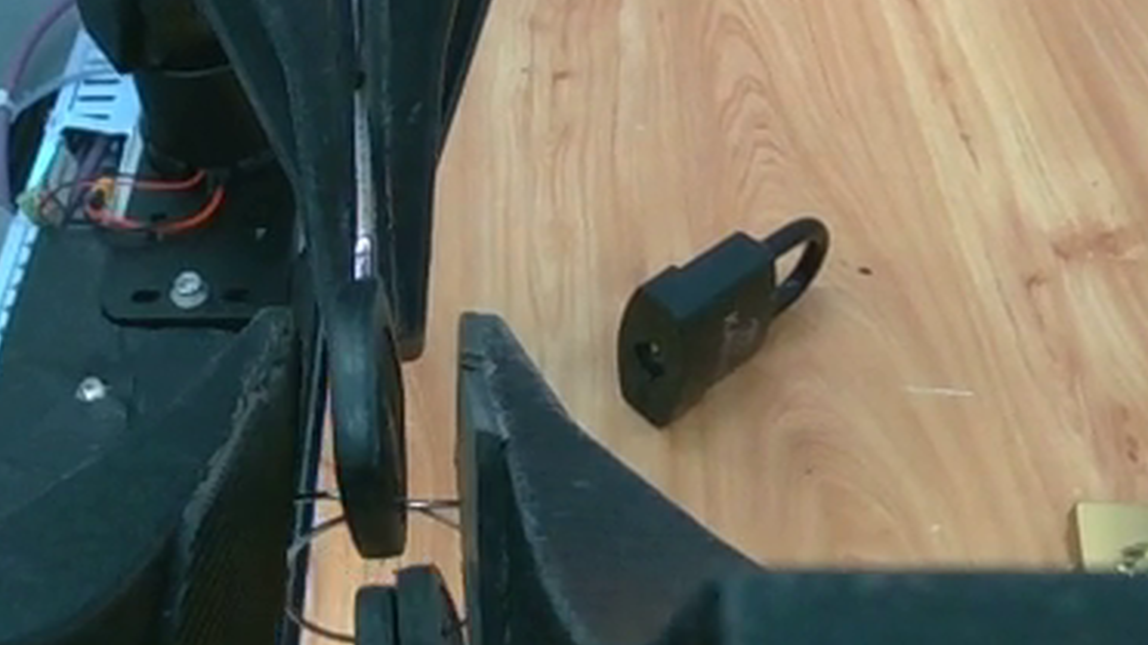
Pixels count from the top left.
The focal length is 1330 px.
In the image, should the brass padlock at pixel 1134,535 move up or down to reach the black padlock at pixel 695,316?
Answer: Up.
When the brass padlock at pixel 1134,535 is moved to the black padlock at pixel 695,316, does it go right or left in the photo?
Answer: Left.
